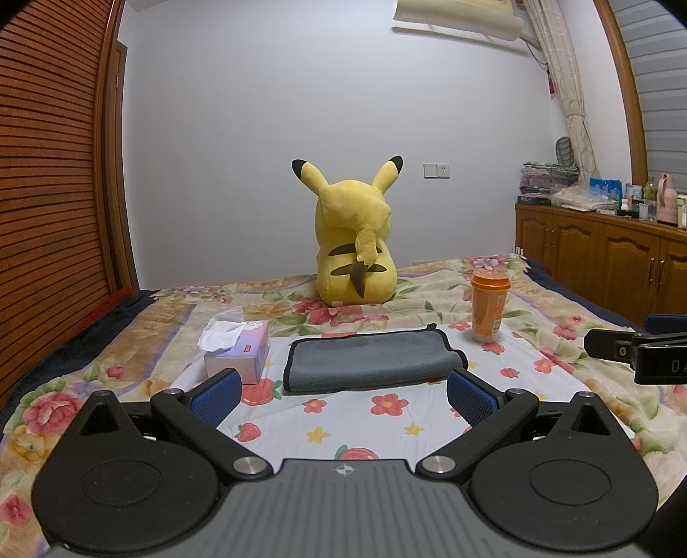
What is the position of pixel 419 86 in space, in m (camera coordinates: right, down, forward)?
(0.446, -1.306, 1.635)

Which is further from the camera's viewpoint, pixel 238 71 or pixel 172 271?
pixel 172 271

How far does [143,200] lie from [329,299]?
5.158ft

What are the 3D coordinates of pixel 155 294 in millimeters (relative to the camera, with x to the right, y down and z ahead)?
(-671, -10, 975)

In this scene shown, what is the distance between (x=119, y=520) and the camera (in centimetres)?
3.4

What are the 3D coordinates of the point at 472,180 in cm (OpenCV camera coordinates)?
(80.1, -75.4, 184.6)

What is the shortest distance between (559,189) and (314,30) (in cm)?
178.2

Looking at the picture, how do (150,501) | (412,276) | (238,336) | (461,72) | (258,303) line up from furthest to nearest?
(461,72) > (412,276) > (258,303) > (238,336) > (150,501)

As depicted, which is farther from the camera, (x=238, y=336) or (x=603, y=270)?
(x=603, y=270)

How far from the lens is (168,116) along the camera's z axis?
151.1 cm

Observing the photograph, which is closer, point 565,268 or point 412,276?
point 412,276

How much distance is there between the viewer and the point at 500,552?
0.112ft

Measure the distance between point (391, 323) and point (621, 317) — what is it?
0.685 metres

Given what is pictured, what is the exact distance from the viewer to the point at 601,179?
55.04 inches

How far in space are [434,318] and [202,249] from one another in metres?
1.543

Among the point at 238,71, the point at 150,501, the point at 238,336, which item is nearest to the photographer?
the point at 150,501

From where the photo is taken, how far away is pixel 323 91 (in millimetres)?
1596

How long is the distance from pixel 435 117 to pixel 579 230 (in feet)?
3.561

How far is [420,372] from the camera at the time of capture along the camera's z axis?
495 millimetres

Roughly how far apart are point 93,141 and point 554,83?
2591mm

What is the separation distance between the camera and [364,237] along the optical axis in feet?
2.739

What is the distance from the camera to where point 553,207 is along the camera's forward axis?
153.7 cm

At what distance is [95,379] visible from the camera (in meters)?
0.464
